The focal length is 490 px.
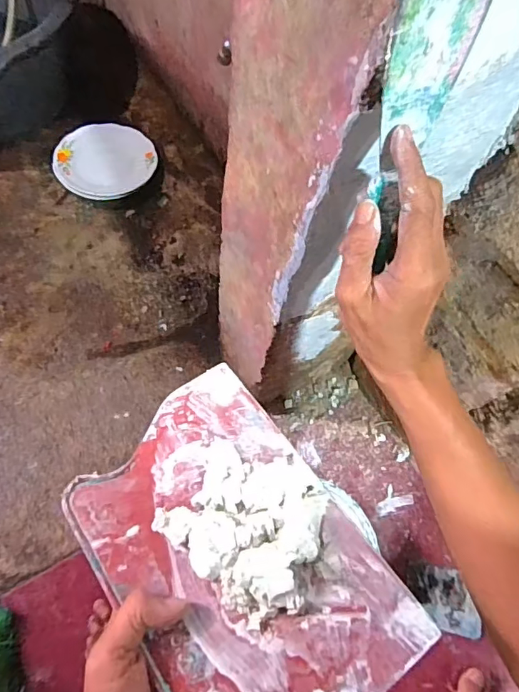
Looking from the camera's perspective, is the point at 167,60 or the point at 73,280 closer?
the point at 73,280

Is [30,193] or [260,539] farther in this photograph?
[30,193]

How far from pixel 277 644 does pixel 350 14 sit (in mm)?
343

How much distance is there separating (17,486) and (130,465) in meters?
0.486

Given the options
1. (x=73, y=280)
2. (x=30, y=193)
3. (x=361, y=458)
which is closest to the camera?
(x=361, y=458)

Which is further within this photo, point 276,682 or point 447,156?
point 447,156

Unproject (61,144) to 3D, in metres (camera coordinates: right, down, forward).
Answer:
(-0.438, -0.444, 1.048)

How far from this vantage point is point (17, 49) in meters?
0.909

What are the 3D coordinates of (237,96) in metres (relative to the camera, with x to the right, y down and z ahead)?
(-0.018, -0.200, 0.385)

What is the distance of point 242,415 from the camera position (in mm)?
354

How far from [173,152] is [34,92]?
0.369 m

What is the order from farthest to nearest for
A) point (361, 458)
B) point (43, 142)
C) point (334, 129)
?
point (43, 142), point (361, 458), point (334, 129)

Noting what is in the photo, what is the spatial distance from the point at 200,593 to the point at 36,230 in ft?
2.960

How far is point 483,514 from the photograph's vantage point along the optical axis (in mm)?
333

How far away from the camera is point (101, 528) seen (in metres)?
0.307

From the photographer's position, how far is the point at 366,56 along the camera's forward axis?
0.848ft

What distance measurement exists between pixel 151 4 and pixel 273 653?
1.199 m

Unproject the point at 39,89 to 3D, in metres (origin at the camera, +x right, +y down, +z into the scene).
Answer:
(-0.521, -0.607, 1.119)

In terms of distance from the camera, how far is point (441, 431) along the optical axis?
1.115ft

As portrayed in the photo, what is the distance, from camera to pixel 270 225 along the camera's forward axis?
445 millimetres

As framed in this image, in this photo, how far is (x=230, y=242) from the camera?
539mm

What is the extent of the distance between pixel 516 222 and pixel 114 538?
41.1cm

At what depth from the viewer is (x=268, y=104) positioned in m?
0.353
